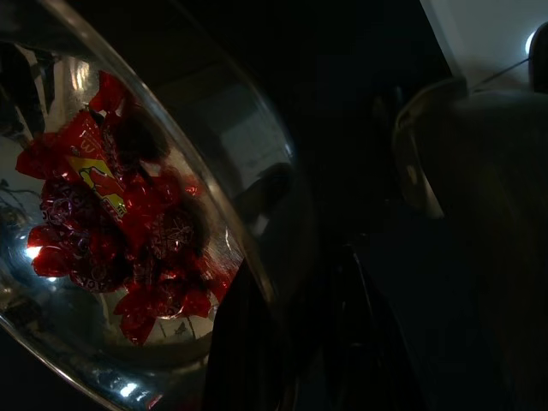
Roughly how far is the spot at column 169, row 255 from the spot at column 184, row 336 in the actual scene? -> ~53 mm.
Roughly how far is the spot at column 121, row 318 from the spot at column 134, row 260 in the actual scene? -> ~44 mm.
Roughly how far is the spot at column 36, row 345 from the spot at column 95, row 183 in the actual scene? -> ~113 mm.
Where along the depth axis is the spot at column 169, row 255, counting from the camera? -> ~157 mm.
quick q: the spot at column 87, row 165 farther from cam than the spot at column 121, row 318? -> Nope.
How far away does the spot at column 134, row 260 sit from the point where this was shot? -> ~165 mm.
